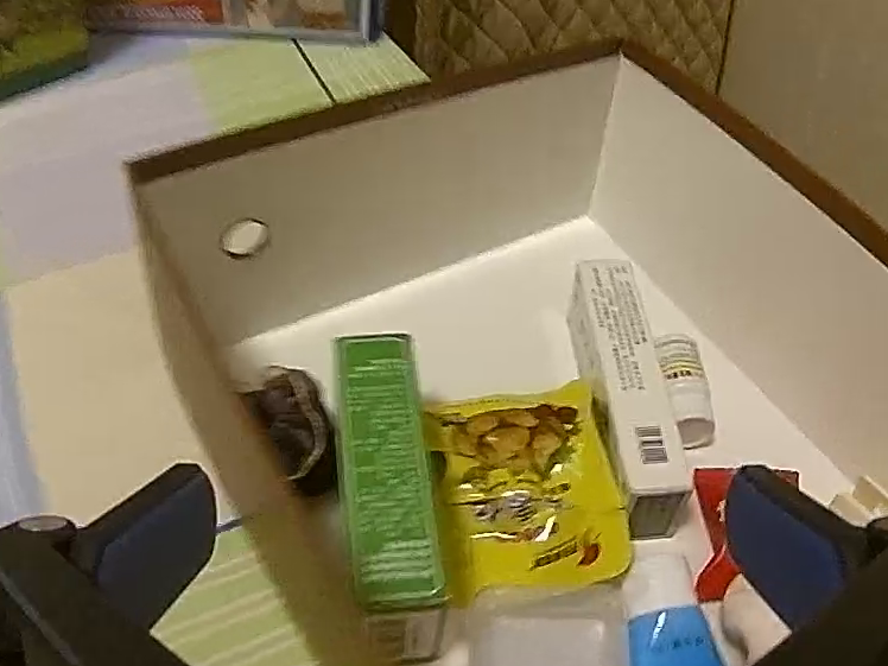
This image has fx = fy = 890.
<question>Before I do anything, I need to know how wide the green box at <393, 543> is.</question>
<answer>3.1 centimeters</answer>
<question>How much distance lies between the green box at <393, 543> and the yellow snack packet at <526, 483>, point to point?</question>
<answer>7.9 centimeters</answer>
<question>What is the longest dimension of the green box at <393, 543>?</question>
<answer>12.2 centimeters</answer>
